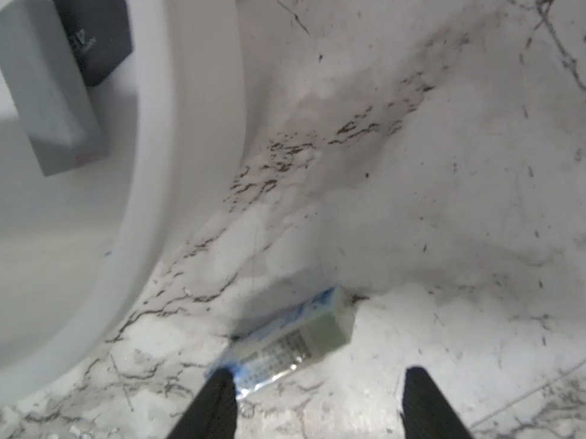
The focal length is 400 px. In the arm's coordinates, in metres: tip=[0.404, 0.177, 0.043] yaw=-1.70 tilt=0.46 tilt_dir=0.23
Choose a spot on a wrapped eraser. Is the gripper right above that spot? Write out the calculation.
Wrapped eraser: pixel (297, 333)
Going straight down, the gripper lands at: (341, 340)
Offset right in the picture ≈ -0.010 m
Offset up in the picture ≈ 0.009 m
Picture right, in the arm's axes = (cos(yaw), sin(yaw)) = (cos(-1.70), sin(-1.70)) = (-0.129, -0.992)
Picture up, in the arm's axes = (-sin(yaw), cos(yaw)) = (0.992, -0.129)
Move = offset right × picture right + offset up × picture up = -0.010 × (-0.129, -0.992) + 0.009 × (0.992, -0.129) = (0.010, 0.009) m
Goal = tip + move = (0.404, 0.177) + (0.010, 0.009) = (0.414, 0.186) m
Distance to move = √(0.010² + 0.009²) = 0.013 m
Lined up (within 0.02 m)? 0.013 < 0.02, so yes
